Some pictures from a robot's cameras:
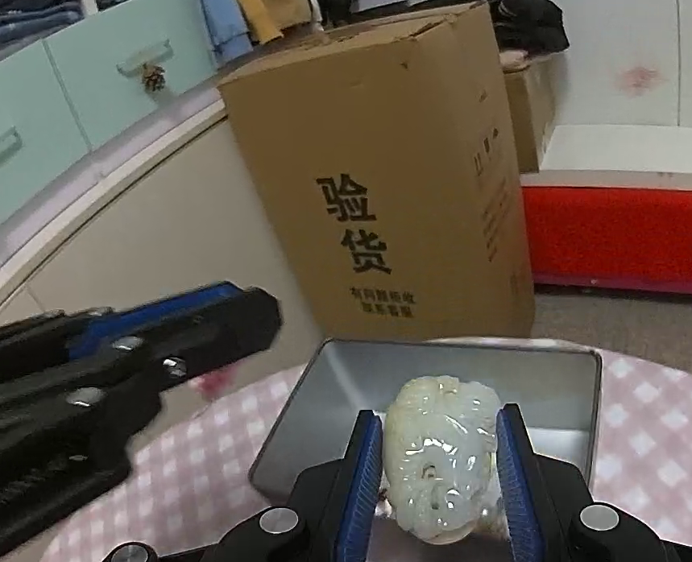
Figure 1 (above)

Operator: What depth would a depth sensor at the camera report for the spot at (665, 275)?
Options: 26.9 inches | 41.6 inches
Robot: 41.6 inches
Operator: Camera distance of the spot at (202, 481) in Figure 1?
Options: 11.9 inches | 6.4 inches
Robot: 11.9 inches
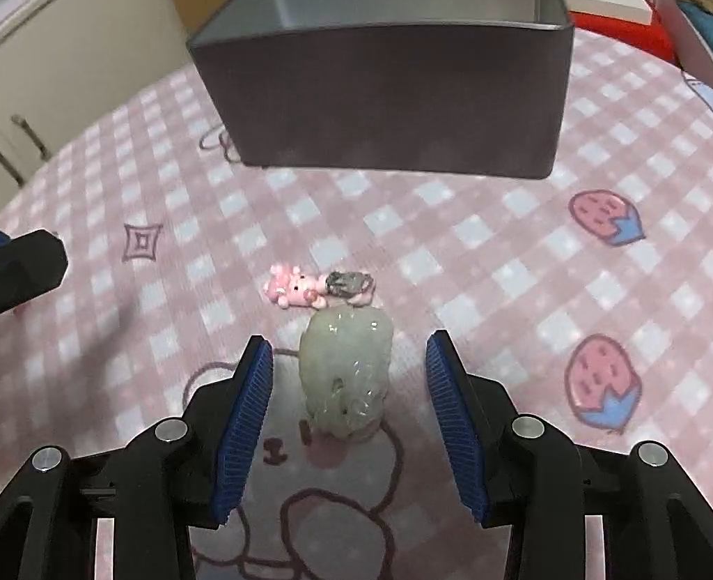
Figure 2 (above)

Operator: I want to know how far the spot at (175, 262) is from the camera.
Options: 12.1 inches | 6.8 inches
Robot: 6.8 inches
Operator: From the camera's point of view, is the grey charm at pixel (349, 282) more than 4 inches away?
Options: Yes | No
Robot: Yes
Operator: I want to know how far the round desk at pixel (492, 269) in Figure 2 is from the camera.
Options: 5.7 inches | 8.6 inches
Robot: 5.7 inches
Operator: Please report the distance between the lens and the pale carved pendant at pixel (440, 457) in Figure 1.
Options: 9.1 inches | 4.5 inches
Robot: 4.5 inches
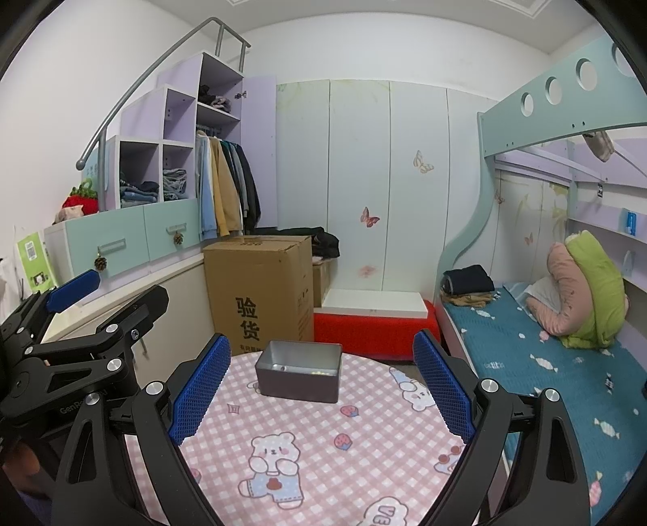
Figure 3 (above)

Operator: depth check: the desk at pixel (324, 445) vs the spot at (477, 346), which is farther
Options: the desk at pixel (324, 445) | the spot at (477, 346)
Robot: the spot at (477, 346)
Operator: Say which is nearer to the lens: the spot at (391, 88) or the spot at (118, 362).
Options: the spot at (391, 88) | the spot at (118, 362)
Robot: the spot at (118, 362)
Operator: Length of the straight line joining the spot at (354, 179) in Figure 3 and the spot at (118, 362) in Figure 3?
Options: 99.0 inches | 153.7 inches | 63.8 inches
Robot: 63.8 inches
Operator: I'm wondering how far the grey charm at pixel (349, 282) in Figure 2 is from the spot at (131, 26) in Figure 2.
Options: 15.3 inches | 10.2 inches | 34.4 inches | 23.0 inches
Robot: 34.4 inches
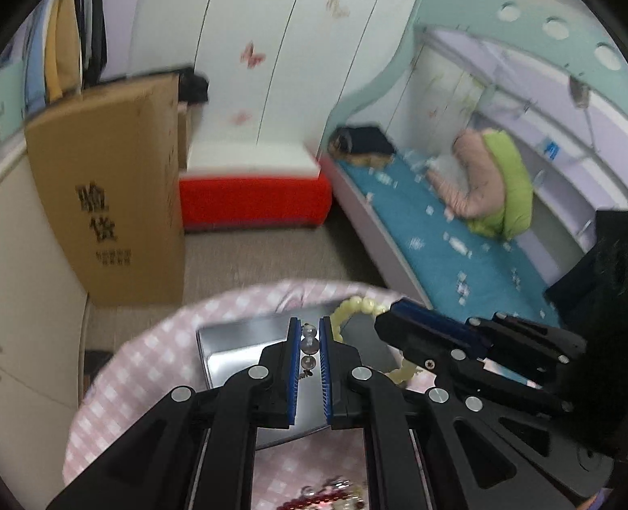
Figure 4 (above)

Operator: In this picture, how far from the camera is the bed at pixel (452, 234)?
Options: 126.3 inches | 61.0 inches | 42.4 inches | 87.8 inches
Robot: 42.4 inches
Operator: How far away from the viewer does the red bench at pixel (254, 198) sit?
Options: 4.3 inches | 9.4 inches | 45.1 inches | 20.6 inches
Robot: 45.1 inches
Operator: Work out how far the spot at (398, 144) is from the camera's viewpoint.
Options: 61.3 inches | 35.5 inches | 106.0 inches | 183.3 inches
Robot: 61.3 inches
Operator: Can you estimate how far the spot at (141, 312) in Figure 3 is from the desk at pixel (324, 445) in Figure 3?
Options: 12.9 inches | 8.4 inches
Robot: 12.9 inches
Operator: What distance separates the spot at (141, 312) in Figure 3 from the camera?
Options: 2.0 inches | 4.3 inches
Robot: 4.3 inches
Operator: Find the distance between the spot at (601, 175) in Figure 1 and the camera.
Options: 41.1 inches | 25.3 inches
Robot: 41.1 inches
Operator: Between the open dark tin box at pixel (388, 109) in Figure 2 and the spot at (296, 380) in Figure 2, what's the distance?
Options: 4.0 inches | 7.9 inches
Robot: 4.0 inches
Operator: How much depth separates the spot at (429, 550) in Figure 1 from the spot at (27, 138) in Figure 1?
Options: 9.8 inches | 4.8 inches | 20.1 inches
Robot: 20.1 inches
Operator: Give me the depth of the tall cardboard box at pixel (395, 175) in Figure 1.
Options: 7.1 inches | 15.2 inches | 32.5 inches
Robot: 32.5 inches
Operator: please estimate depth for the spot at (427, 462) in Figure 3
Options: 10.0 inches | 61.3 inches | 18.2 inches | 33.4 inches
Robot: 10.0 inches
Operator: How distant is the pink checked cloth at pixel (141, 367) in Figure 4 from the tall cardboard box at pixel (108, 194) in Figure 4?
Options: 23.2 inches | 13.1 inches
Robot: 23.2 inches
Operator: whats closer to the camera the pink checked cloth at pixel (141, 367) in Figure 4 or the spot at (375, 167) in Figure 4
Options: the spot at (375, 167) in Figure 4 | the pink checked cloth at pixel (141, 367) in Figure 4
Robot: the pink checked cloth at pixel (141, 367) in Figure 4
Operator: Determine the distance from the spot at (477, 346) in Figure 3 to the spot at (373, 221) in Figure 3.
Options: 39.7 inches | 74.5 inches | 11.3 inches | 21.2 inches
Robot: 39.7 inches
